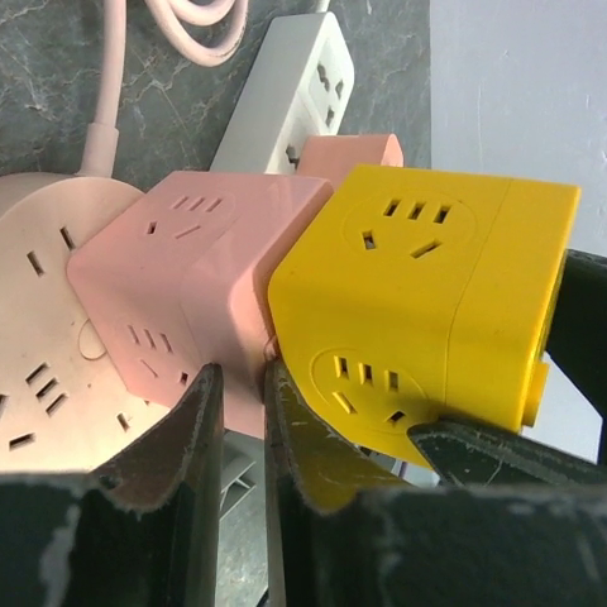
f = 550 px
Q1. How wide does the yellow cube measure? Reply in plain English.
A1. Measured across, the yellow cube comes to 5.9 centimeters.

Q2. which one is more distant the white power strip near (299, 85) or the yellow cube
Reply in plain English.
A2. When the white power strip near (299, 85) and the yellow cube are compared by camera distance, the farther is the white power strip.

